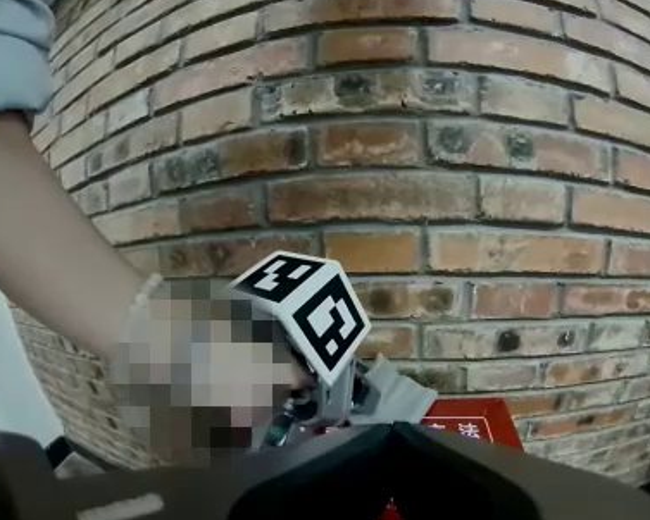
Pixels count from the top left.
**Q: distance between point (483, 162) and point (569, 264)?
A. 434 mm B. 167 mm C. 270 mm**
B

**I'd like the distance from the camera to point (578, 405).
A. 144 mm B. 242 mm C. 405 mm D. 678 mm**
B

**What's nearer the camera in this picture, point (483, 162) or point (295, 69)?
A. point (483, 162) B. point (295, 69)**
A

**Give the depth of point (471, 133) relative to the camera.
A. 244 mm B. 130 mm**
A

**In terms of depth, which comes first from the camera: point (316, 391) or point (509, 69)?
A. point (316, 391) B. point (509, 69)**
A

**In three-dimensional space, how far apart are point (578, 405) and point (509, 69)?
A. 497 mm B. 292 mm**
A

